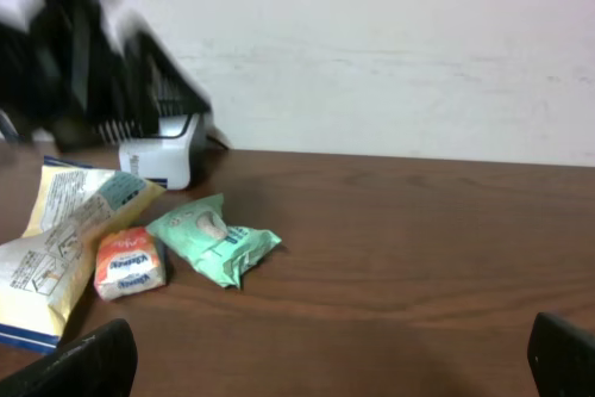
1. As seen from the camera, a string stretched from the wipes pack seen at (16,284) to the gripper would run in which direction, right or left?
Right.
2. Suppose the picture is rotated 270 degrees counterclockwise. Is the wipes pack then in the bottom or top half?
Top.
